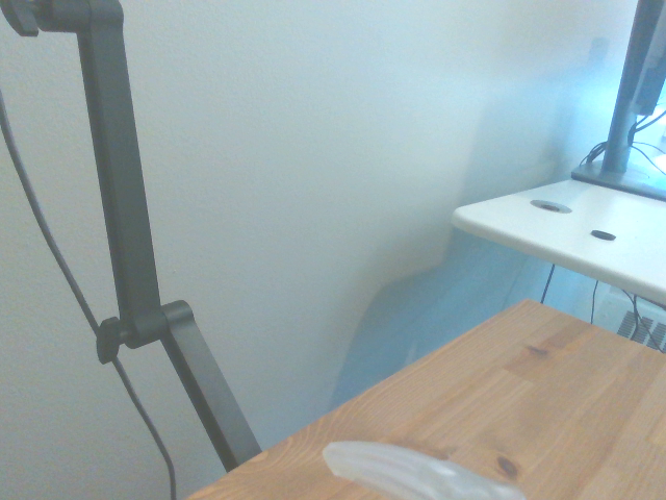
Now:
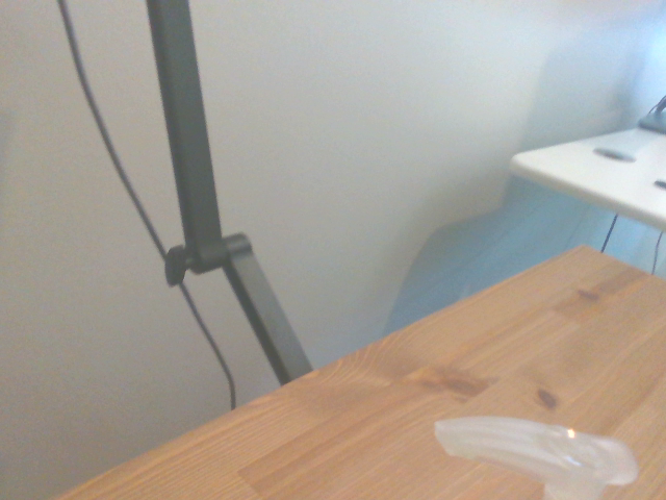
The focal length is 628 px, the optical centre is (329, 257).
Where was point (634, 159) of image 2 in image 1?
[569, 210]
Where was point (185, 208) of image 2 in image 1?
[118, 280]
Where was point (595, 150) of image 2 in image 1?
[532, 202]
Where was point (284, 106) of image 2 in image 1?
[224, 167]
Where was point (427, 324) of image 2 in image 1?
[380, 391]
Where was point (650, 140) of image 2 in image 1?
[583, 190]
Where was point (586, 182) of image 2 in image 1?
[526, 234]
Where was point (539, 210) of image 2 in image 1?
[481, 261]
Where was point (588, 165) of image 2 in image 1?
[526, 217]
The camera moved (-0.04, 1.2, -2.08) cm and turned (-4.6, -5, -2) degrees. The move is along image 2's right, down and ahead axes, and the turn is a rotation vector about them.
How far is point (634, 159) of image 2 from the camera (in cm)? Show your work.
Same point in image 1: (569, 210)
Lens distortion: small
Corrected for the turn = (569, 210) rotated by (4.6, 5, 2) degrees = (639, 166)
Parallax in y = 166 - 159 = 7 px, too small to triangulate
Depth by eye: about 106.7 cm
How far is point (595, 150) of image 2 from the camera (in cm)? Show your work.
Same point in image 1: (532, 202)
Lens distortion: small
Corrected for the turn = (532, 202) rotated by (4.6, 5, 2) degrees = (600, 156)
Parallax in y = 156 - 150 = 6 px, too small to triangulate
Depth by eye: about 108.8 cm
